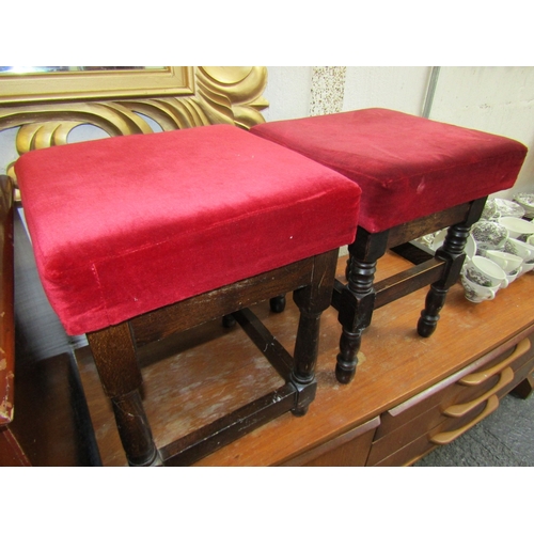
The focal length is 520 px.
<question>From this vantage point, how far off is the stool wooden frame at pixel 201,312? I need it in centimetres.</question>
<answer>The estimated depth of the stool wooden frame at pixel 201,312 from the camera is 63.3cm.</answer>
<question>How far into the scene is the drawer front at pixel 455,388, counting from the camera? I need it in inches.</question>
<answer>The camera is separated from the drawer front at pixel 455,388 by 38.7in.</answer>
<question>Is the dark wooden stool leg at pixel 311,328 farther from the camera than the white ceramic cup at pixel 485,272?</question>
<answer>No</answer>
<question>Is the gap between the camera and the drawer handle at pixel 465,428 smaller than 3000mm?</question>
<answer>Yes</answer>
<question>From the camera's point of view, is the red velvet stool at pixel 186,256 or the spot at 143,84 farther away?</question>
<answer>Seen from the camera, of the spot at 143,84 and the red velvet stool at pixel 186,256 the further one is the spot at 143,84.</answer>
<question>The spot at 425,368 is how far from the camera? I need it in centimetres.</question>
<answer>The distance between the lens and the spot at 425,368 is 93.6cm.</answer>
